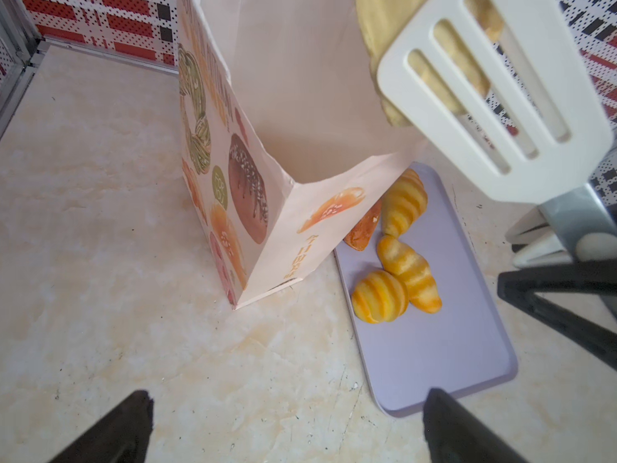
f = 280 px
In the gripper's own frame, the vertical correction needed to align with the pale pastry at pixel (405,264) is 128 mm down.
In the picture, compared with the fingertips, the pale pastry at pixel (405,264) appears higher.
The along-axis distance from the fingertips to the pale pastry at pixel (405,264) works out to 308 mm.
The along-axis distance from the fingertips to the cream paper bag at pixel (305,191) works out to 82 mm.
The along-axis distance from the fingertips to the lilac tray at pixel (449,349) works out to 254 mm.
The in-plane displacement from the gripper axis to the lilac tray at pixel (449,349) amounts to 250 mm to the right and 236 mm down.
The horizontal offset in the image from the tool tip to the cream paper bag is 11 mm to the right.
